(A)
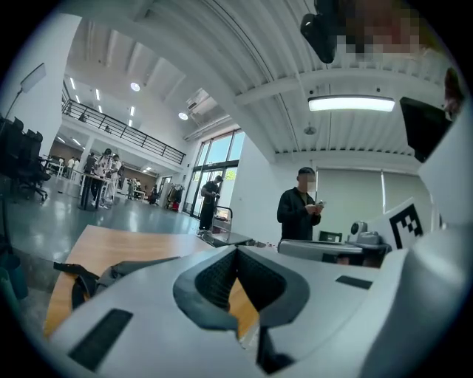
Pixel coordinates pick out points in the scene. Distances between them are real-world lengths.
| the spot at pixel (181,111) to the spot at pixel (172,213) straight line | 547 cm. |
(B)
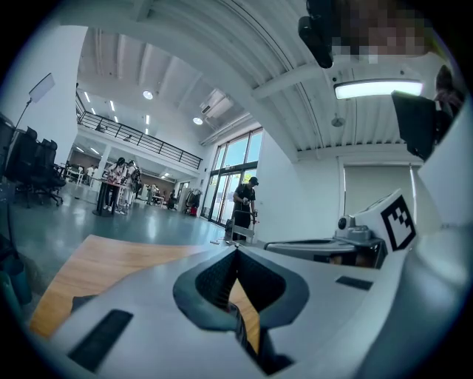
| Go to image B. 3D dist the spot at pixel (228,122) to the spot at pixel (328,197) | 530 cm. |
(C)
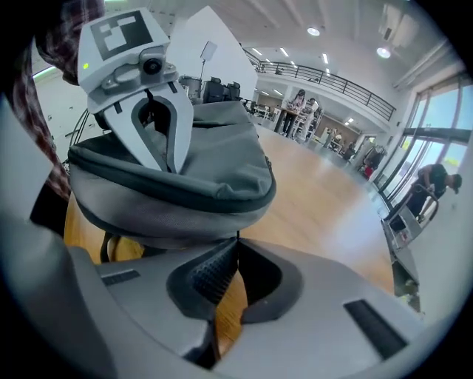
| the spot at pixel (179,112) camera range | 10 cm. |
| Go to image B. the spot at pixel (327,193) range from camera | 205 cm. |
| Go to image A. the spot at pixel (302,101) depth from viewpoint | 133 cm. |
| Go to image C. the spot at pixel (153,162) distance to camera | 9 cm. |
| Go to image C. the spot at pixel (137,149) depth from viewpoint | 8 cm. |
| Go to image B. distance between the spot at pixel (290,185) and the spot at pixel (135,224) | 402 cm. |
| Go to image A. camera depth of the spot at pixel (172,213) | 496 cm. |
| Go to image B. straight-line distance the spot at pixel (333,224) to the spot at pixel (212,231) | 336 cm. |
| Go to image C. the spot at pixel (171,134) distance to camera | 10 cm. |
